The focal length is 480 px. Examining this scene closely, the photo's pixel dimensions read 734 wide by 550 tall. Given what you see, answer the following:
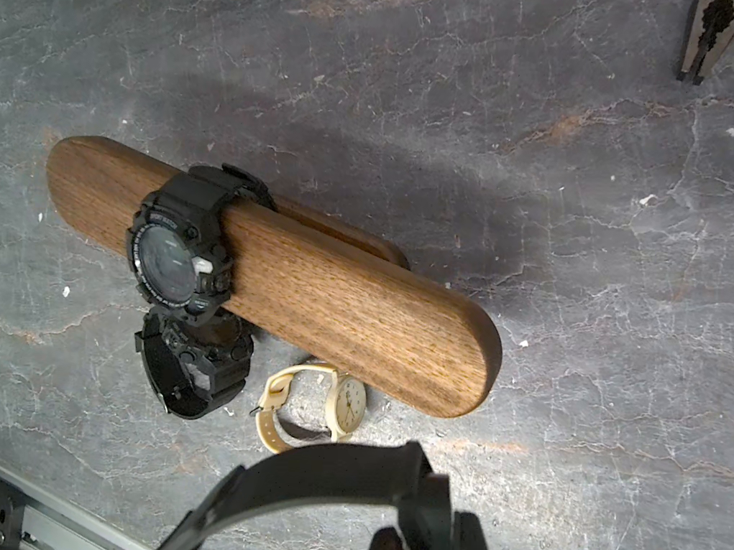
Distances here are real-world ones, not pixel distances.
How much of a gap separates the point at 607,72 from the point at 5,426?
1.692 feet

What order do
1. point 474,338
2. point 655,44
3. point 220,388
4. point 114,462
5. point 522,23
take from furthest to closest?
point 114,462 → point 220,388 → point 522,23 → point 655,44 → point 474,338

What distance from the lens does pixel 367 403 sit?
0.304m

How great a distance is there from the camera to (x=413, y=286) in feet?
0.670

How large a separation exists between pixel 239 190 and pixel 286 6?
0.143m

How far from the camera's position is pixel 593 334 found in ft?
0.822

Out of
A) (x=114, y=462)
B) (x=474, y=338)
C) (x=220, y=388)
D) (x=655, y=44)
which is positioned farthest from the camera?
(x=114, y=462)

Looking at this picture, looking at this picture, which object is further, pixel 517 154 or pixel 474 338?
pixel 517 154

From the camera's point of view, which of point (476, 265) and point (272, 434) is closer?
point (476, 265)

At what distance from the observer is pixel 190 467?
0.359 m

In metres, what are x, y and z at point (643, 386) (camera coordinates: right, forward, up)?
(0.147, 0.241, -0.055)

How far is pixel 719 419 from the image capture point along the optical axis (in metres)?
0.227

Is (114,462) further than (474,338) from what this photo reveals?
Yes

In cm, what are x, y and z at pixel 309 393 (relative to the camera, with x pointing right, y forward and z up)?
(-3.6, 32.0, -7.3)

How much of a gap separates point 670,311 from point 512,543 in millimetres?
151

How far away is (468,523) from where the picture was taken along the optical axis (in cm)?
9.0

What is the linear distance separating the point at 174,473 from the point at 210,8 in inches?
12.03

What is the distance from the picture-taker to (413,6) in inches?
11.32

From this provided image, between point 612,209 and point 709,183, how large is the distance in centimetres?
4.7

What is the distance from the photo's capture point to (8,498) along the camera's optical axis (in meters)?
0.421

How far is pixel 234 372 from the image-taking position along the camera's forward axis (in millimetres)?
311

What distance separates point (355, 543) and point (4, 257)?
357 mm

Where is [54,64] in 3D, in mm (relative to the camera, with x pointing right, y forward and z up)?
(-236, 401, 149)
